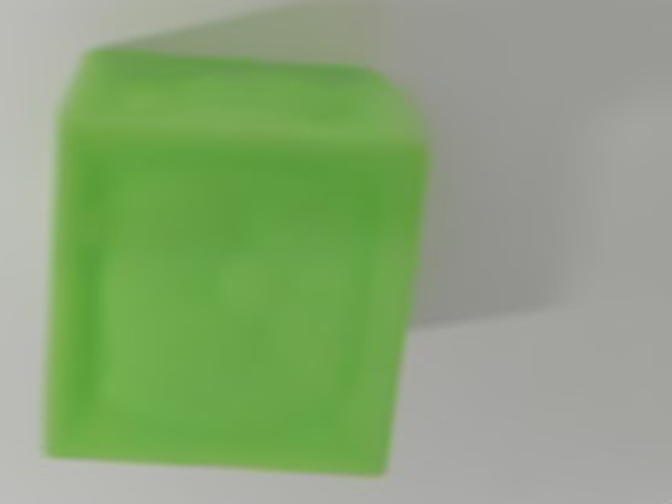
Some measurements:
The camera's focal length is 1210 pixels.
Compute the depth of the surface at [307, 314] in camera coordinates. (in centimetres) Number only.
17.7
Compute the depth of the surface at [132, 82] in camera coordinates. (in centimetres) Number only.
19.1
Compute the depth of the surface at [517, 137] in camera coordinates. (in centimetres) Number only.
22.7
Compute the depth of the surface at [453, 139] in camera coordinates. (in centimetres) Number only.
22.6
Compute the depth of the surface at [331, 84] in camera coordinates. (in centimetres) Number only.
20.4
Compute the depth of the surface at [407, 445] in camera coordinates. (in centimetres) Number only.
24.5
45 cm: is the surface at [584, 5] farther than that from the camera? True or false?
False
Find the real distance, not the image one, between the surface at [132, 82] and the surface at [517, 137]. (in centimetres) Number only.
7.5
